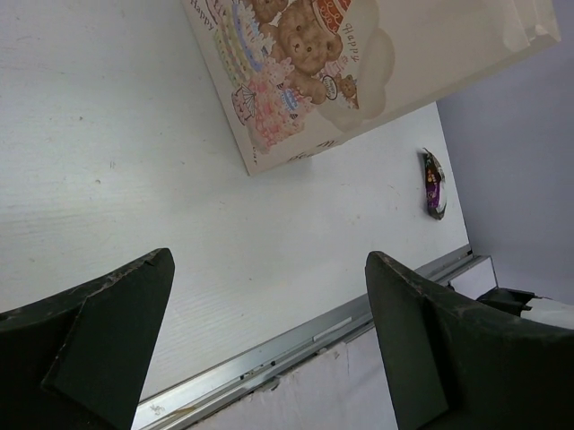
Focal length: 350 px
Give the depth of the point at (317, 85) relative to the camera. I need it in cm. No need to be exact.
Approximately 29 cm
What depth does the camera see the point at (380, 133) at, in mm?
Approximately 574 mm
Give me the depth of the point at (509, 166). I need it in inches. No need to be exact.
Approximately 27 in
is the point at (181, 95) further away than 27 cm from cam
Yes
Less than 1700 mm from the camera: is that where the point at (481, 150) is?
Yes
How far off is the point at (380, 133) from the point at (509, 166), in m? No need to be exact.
Approximately 0.31 m
